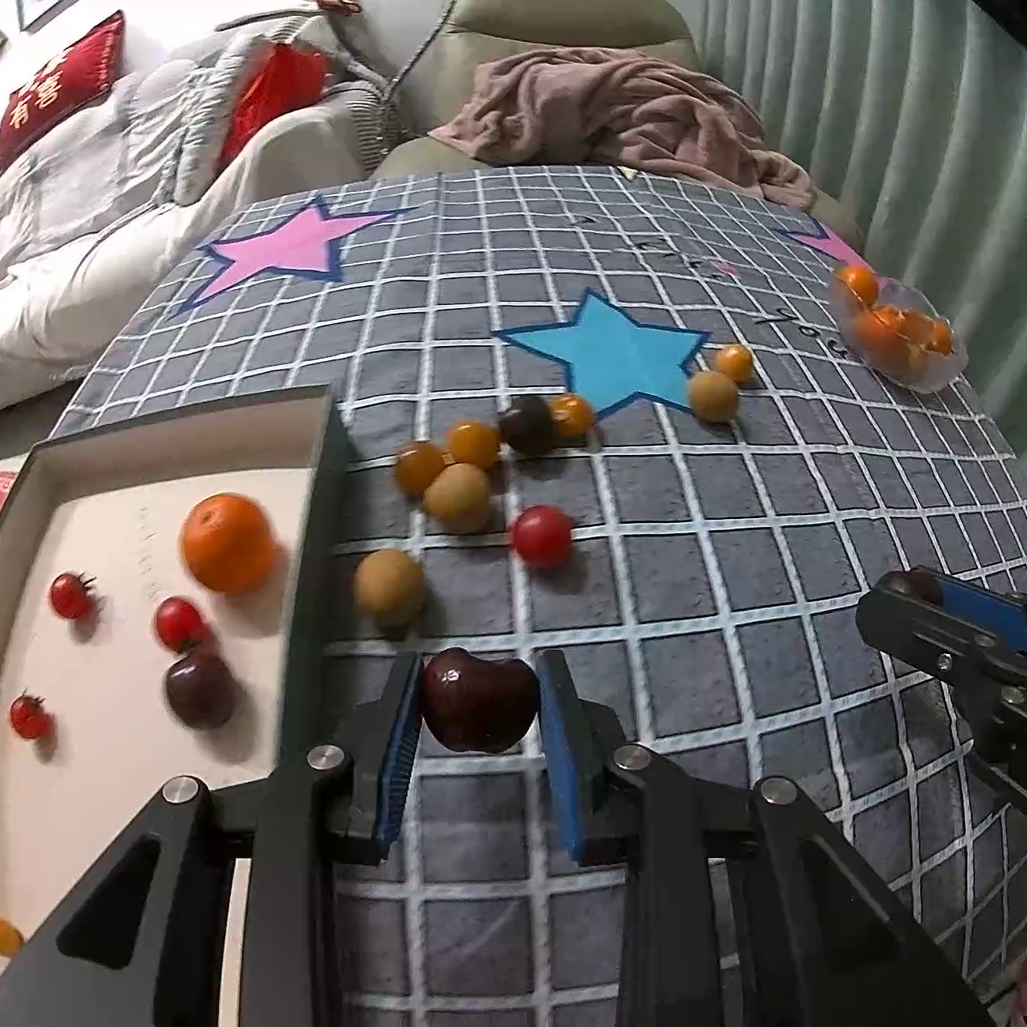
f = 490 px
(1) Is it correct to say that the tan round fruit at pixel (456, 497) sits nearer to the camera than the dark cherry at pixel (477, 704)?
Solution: no
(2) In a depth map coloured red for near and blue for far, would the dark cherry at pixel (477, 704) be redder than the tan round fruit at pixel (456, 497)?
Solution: yes
